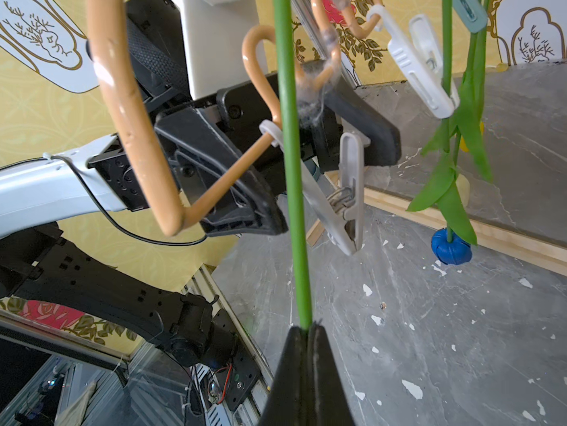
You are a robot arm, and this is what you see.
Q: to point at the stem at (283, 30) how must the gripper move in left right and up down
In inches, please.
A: Left 0.2 inches and up 3.5 inches
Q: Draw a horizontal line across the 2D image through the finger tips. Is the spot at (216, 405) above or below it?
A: Below
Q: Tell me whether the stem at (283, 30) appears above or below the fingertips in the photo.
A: Above
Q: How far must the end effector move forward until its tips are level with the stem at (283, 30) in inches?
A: 0.8 inches
